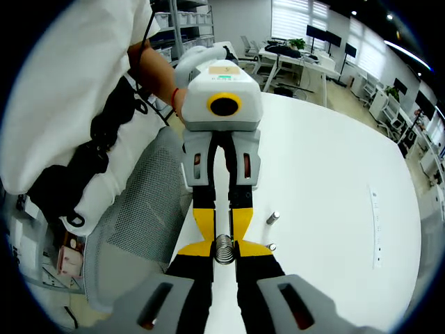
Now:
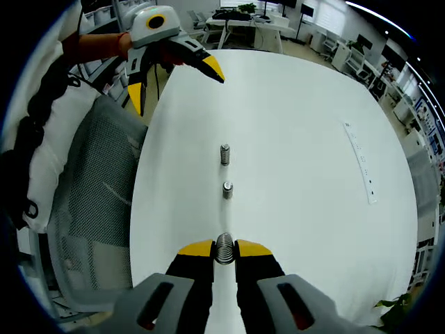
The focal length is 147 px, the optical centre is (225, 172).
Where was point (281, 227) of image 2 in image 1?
hidden
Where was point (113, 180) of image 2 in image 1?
[164, 209]
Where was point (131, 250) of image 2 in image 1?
hidden
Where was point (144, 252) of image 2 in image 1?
hidden
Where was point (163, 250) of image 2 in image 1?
hidden
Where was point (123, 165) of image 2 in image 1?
[175, 198]
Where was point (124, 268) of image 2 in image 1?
hidden
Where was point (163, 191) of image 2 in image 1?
hidden
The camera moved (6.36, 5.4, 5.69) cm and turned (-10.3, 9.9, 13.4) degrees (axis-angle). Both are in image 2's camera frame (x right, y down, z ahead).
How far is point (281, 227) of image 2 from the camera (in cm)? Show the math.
In image 1: hidden, so can't triangulate
Depth: about 23.6 cm
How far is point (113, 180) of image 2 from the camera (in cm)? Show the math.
In image 1: (164, 209)
Lens distortion: too large to triangulate
Depth: about 25.6 cm
